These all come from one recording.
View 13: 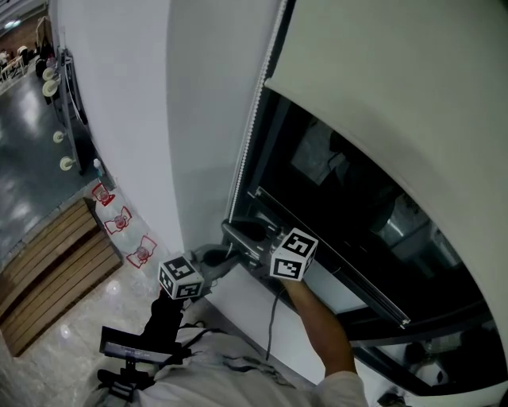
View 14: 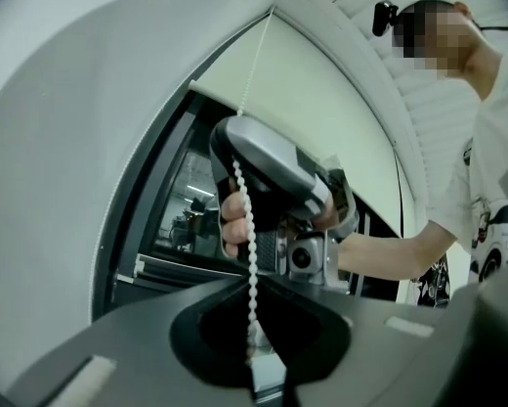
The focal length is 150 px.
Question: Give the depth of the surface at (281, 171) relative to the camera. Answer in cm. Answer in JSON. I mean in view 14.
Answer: {"estimate_cm": 9.4}

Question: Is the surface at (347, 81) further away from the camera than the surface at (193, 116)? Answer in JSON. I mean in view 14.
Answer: {"estimate": true}

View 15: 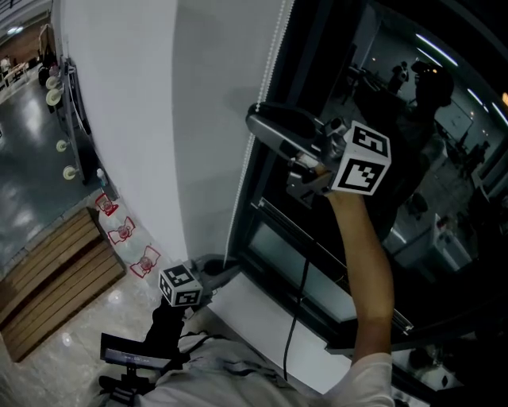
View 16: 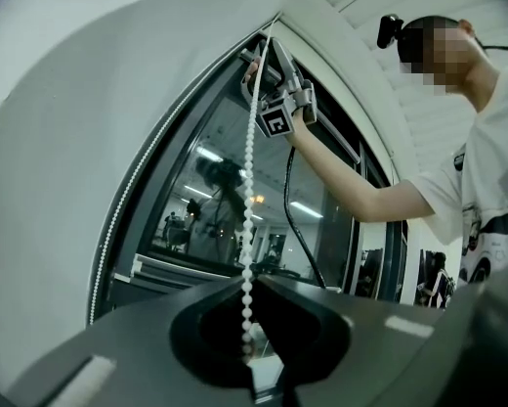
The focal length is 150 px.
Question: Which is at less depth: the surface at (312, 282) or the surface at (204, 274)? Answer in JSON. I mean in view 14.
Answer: {"estimate": "surface at (312, 282)"}

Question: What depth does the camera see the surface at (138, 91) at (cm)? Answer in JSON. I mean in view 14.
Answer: {"estimate_cm": 23.2}

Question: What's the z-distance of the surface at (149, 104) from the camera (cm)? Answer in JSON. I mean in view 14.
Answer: {"estimate_cm": 24.0}

